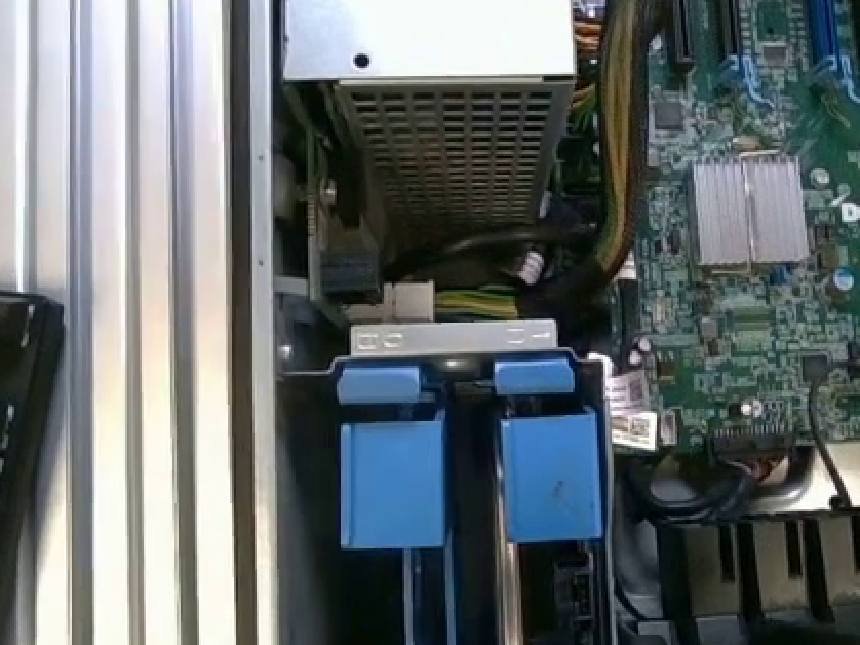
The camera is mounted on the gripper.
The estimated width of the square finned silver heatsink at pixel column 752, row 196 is 0.04 m.
